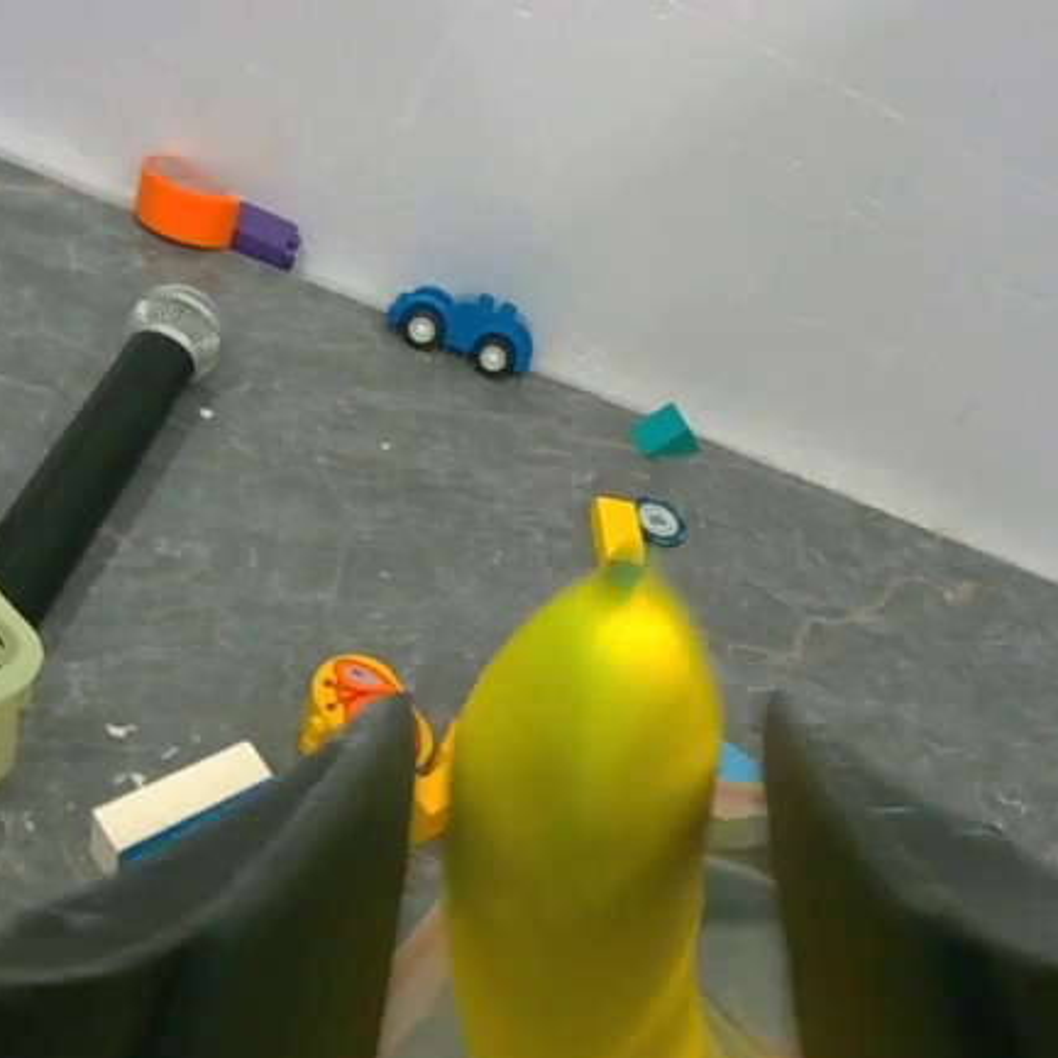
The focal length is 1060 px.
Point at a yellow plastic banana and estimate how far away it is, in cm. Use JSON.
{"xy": [587, 731], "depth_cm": 12.9}
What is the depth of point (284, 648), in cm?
49.3
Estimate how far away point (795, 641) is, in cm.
63.7
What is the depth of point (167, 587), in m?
0.489
